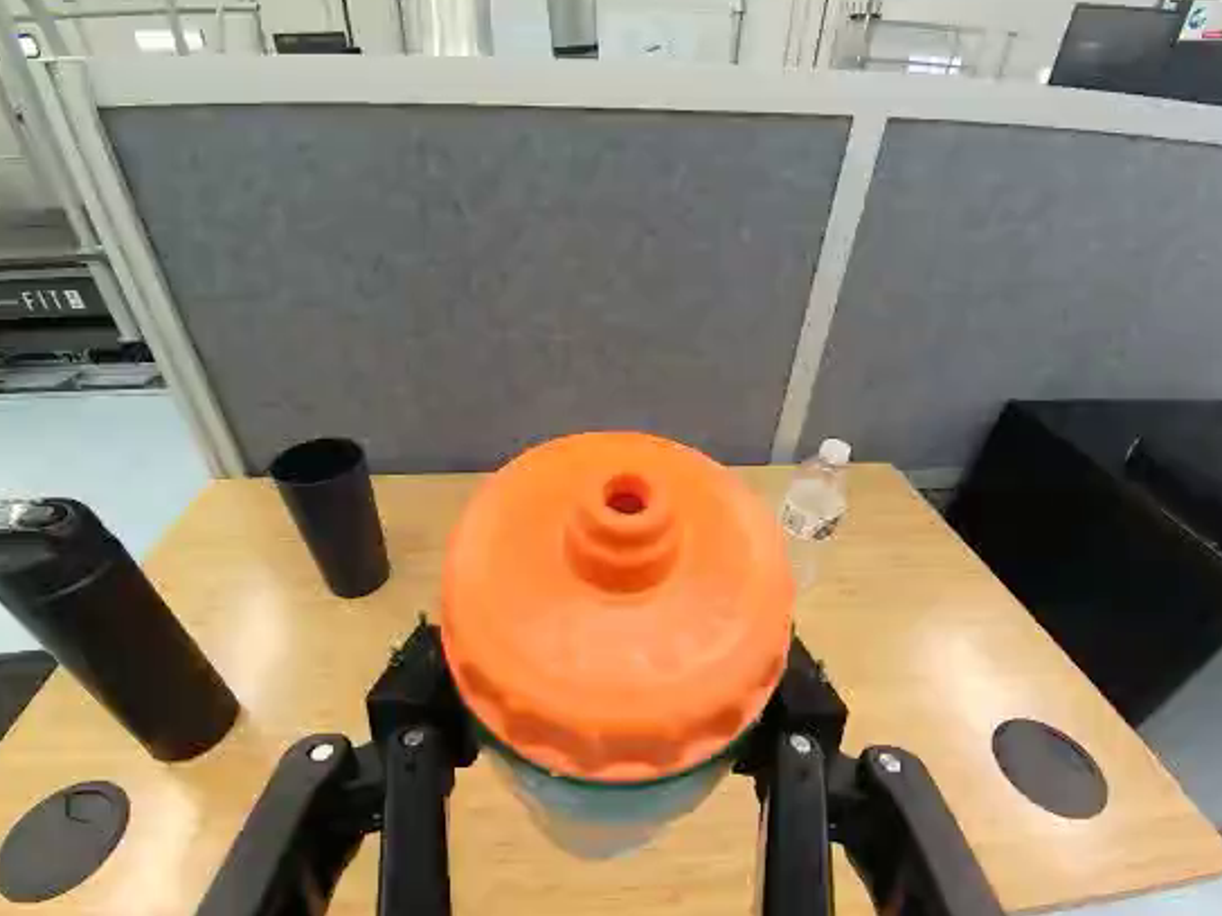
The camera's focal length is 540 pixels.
**What's the biggest dimension of the black cup at pixel [331, 527]? Measure in mm. Digits only.**
175

**I'm wondering whether the black cup at pixel [331, 527] is less wide than 200 millimetres. Write 1 for yes and 0 for no.**
1

**distance from camera to the black cup at pixel [331, 527]? Measure in mm. Digits only.**
545

